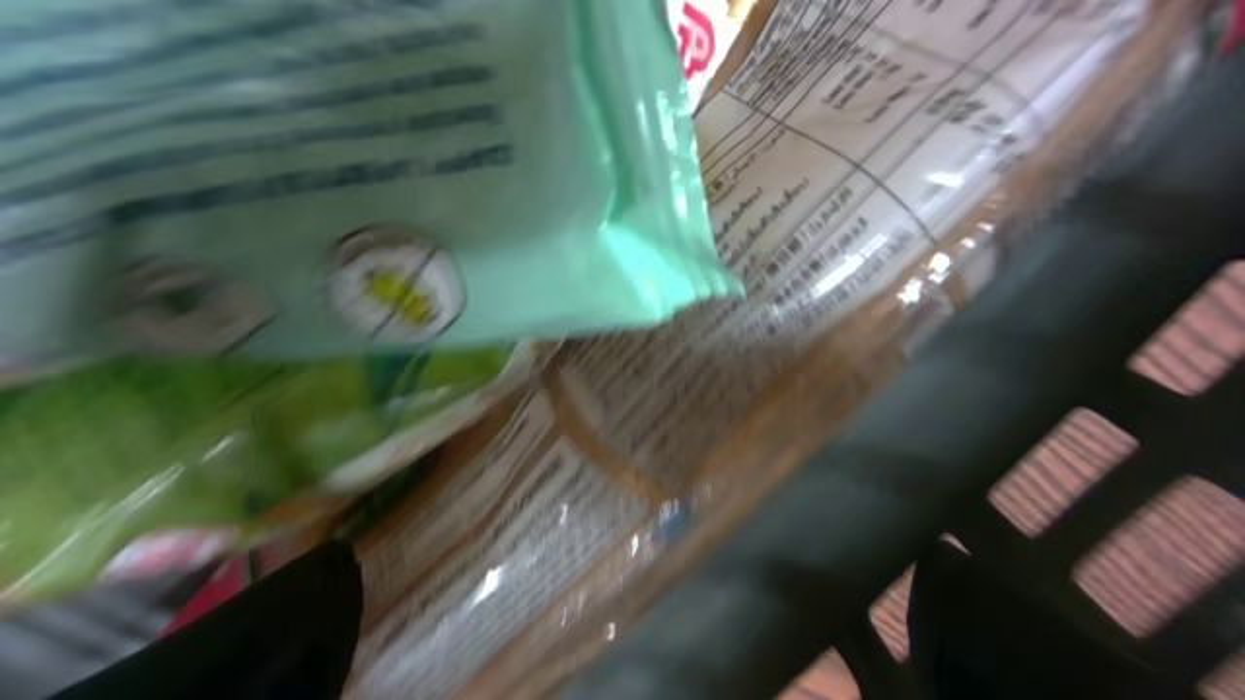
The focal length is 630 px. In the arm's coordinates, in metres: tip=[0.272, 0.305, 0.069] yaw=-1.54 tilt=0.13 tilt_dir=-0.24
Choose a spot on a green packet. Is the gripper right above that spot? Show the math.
Green packet: pixel (179, 489)
Going straight down, the gripper lands at: (619, 561)
Error right in the image ≈ -0.057 m
Error up in the image ≈ 0.019 m
Image right, in the arm's axes = (cos(yaw), sin(yaw)) = (cos(-1.54), sin(-1.54)) = (0.031, -1.000)
Image up, in the arm's axes = (-sin(yaw), cos(yaw)) = (1.000, 0.031)
Move = error right × image right + error up × image up = -0.057 × (0.031, -1.000) + 0.019 × (1.000, 0.031) = (0.017, 0.058) m
Target = tip + move = (0.272, 0.305) + (0.017, 0.058) = (0.289, 0.363) m
Distance to move = √(0.017² + 0.058²) = 0.060 m
Lined up (within 0.02 m)? 0.060 ≥ 0.02, so no
